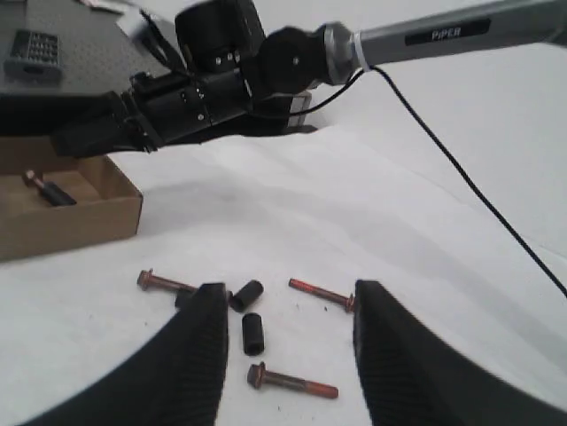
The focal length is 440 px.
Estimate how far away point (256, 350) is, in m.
0.360
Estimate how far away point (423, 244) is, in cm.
62.1
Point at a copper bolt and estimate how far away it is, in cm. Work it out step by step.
Position in the image: (259, 376)
Edges: (248, 373), (330, 385)
Apparent span = √((330 - 248)² + (385 - 373)²) = 83 px
True span ≈ 6.8 cm
Depth = focal length × true span / apparent span = 440 × 6.8 / 83 = 36.0 cm
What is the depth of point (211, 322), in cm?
9.6
